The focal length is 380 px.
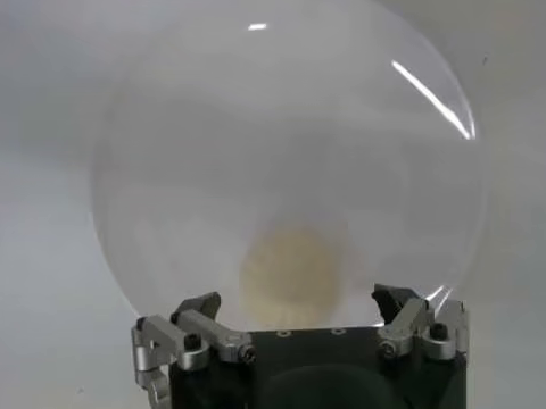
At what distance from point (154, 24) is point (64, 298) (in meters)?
0.24

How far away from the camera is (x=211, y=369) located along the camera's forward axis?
0.14 metres

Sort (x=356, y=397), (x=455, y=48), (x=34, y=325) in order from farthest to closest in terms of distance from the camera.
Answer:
1. (x=455, y=48)
2. (x=34, y=325)
3. (x=356, y=397)

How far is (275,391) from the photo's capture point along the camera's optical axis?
129 millimetres

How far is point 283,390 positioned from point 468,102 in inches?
11.95

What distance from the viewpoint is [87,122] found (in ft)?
1.02

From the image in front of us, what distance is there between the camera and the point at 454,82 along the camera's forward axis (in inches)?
12.76

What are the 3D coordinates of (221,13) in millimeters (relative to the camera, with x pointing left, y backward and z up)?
(43, -310, 158)

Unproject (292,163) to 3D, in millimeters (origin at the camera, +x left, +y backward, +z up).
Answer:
(-17, -319, 35)

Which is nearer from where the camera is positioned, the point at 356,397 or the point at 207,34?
the point at 356,397

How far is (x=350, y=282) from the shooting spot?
31.9 cm

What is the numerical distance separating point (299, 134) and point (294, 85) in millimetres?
42

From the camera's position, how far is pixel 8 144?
0.30 metres

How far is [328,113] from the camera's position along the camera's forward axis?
1.055 feet

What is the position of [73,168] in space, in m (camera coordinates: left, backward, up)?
(0.163, -0.307, 0.029)

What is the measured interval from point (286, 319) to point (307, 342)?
0.531 ft

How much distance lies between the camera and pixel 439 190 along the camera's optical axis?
32.6 centimetres

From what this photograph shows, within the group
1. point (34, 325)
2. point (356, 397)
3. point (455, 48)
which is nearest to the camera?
point (356, 397)

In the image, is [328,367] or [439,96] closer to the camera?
[328,367]

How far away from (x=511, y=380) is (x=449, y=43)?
1.022 feet

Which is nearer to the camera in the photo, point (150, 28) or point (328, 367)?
point (328, 367)

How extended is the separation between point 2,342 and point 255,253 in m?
0.21

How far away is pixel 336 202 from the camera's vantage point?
0.32m
